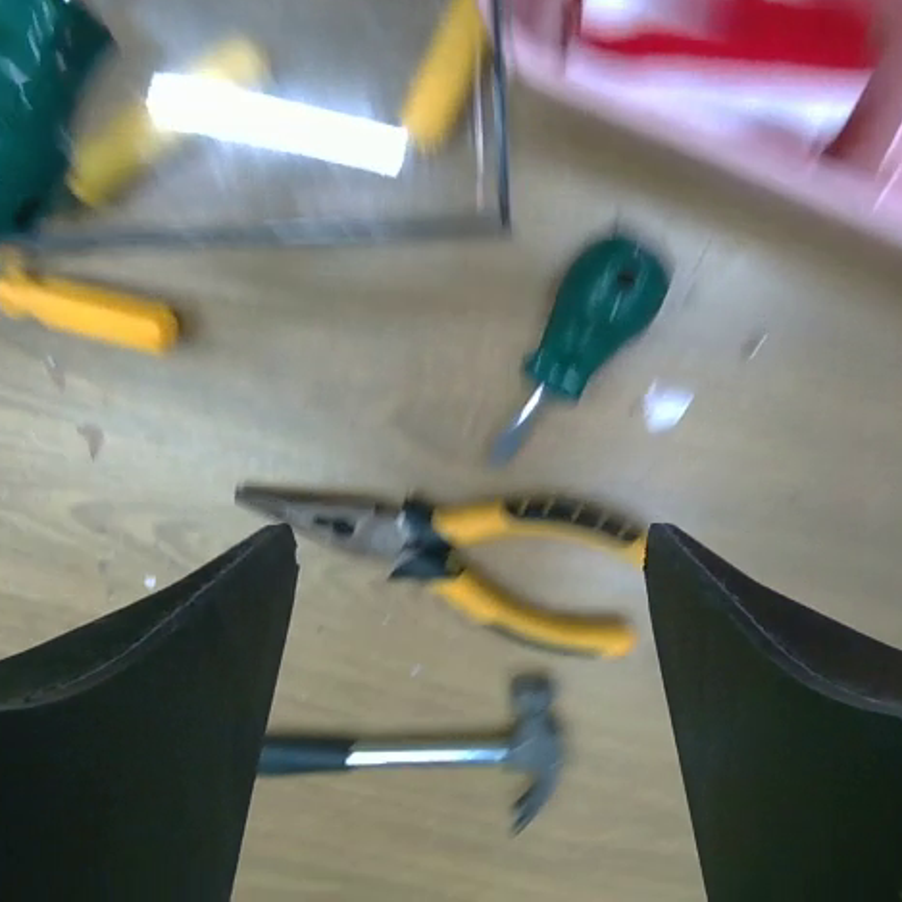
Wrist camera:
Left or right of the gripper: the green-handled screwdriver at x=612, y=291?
Right
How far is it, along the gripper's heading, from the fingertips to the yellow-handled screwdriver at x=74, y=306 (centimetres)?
13.3 cm
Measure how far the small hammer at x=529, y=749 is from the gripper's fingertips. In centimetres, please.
18.5 cm
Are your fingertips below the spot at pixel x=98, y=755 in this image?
No
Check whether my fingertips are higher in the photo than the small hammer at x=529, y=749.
Yes
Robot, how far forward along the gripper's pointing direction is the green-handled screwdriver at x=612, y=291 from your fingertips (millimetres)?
116 mm
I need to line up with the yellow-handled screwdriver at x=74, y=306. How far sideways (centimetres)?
Left 14.7 cm
